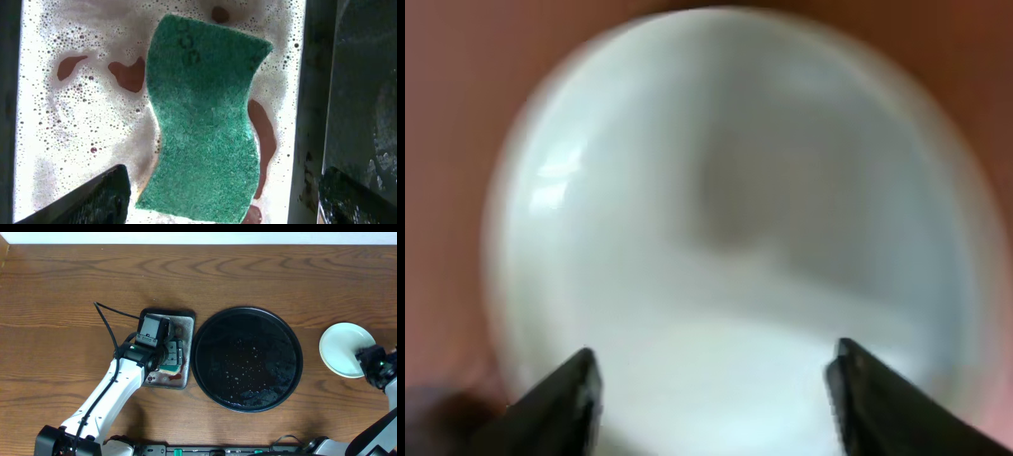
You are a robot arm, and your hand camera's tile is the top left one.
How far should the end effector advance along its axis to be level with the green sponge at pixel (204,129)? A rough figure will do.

~5 centimeters

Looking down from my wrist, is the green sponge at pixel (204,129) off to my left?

yes

